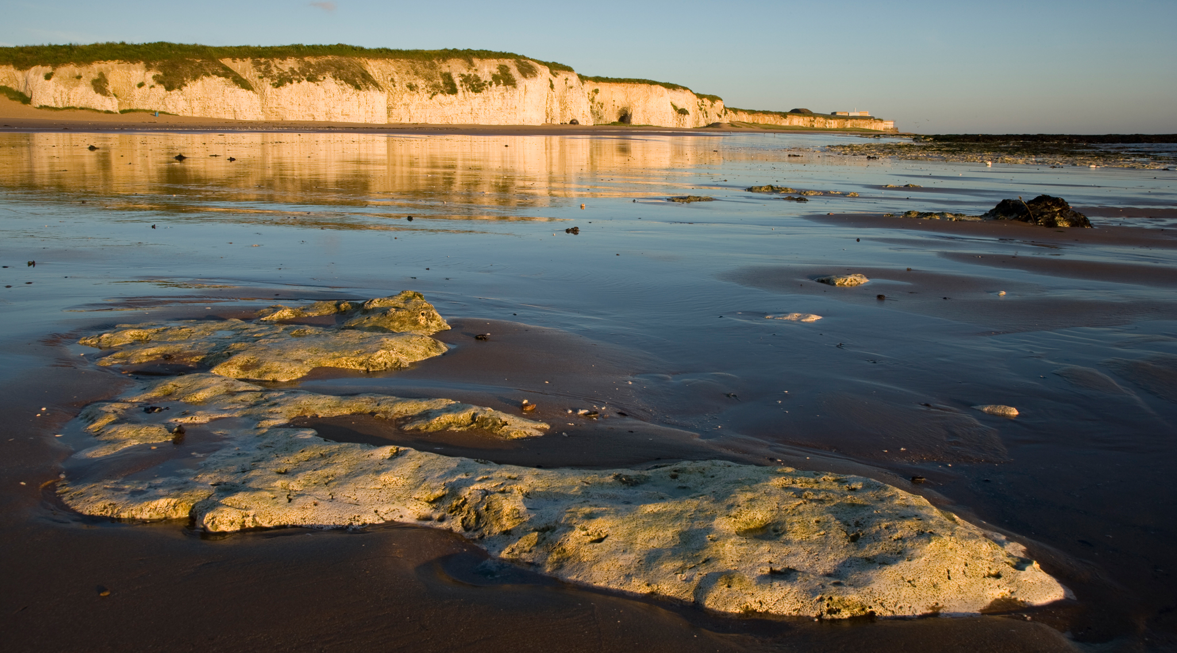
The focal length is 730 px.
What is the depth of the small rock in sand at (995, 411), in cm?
473.0
